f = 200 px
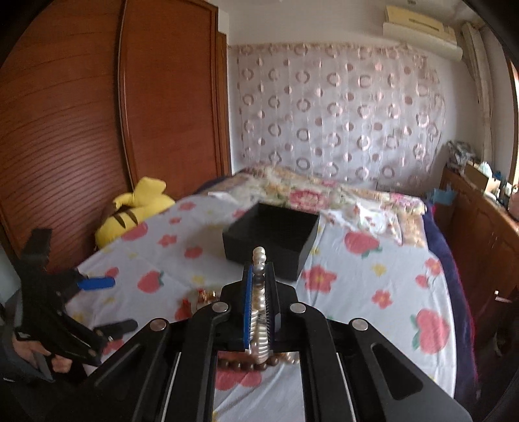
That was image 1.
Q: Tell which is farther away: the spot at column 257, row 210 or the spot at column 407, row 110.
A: the spot at column 407, row 110
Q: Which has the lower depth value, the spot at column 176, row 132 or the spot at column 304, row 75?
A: the spot at column 176, row 132
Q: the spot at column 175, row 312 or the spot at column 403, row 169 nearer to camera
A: the spot at column 175, row 312
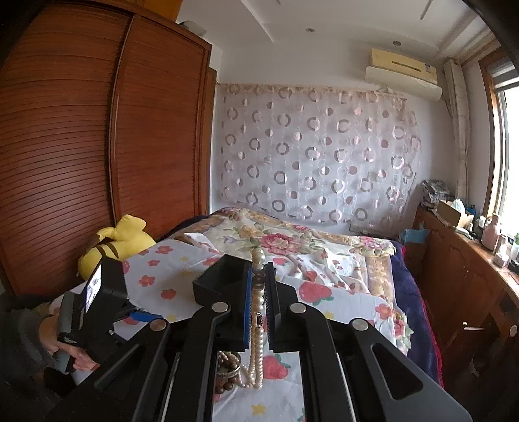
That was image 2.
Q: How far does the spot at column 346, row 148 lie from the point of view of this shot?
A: 1.83 meters
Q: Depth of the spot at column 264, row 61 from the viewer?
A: 1.83 meters
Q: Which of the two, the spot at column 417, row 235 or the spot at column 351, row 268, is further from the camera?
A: the spot at column 417, row 235
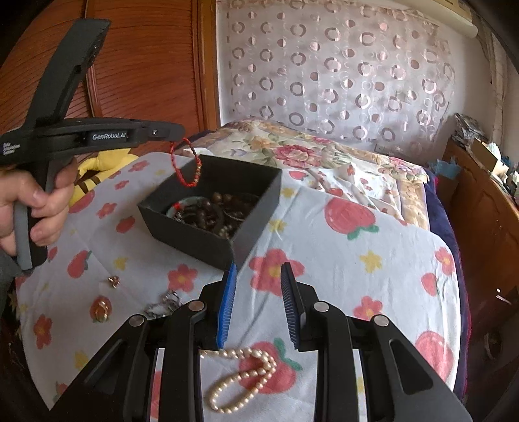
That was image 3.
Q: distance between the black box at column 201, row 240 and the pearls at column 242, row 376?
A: 0.13 meters
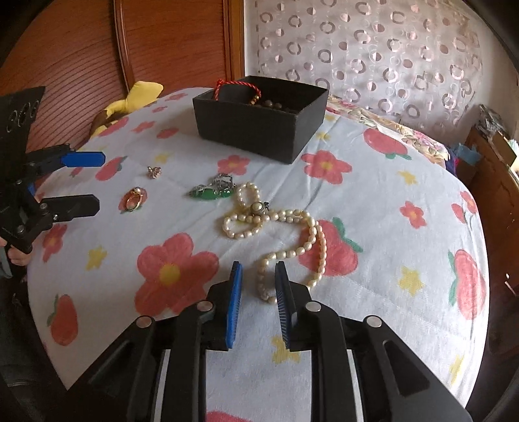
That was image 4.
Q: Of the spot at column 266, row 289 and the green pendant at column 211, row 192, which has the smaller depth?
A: the spot at column 266, row 289
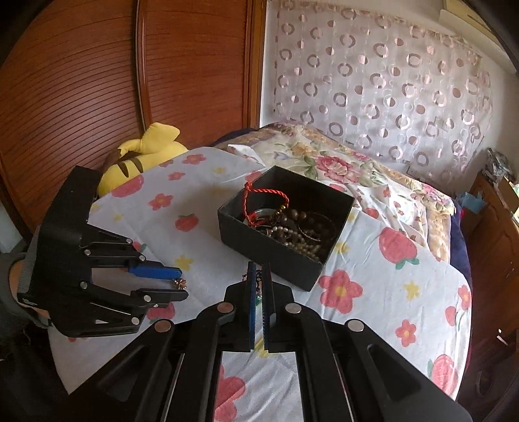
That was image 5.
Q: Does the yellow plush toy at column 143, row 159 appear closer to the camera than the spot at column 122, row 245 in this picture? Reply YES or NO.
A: NO
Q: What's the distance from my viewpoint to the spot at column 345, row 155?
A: 1.12 meters
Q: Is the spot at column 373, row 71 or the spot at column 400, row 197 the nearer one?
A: the spot at column 400, row 197
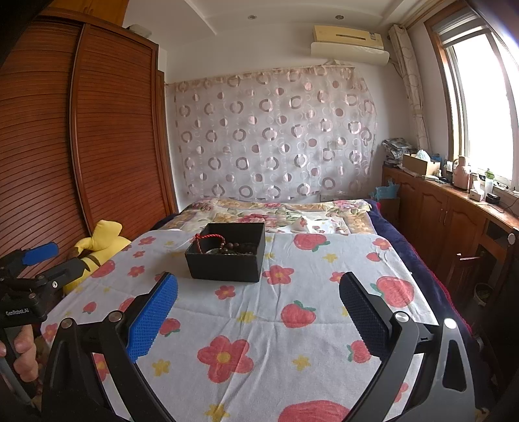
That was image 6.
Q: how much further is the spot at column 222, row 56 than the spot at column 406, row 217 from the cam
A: 0.27 meters
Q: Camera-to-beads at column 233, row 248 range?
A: 0.39 meters
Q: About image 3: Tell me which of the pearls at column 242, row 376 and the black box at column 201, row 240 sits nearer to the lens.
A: the pearls
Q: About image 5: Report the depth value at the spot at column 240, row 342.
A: 0.07 meters
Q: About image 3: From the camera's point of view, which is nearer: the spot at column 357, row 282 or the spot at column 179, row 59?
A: the spot at column 357, row 282
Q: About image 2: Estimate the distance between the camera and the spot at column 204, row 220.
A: 1.43 meters
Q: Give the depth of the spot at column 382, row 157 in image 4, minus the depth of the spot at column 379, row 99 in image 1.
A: -1.20 meters
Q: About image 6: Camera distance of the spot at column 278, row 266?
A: 0.37 meters
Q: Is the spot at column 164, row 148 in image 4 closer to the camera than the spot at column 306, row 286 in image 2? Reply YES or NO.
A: YES
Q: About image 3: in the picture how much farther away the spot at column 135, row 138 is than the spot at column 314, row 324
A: 0.05 meters
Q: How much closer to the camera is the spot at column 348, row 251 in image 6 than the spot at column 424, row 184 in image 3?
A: 0.42 meters
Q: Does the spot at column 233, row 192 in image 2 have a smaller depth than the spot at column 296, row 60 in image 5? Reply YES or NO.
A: NO
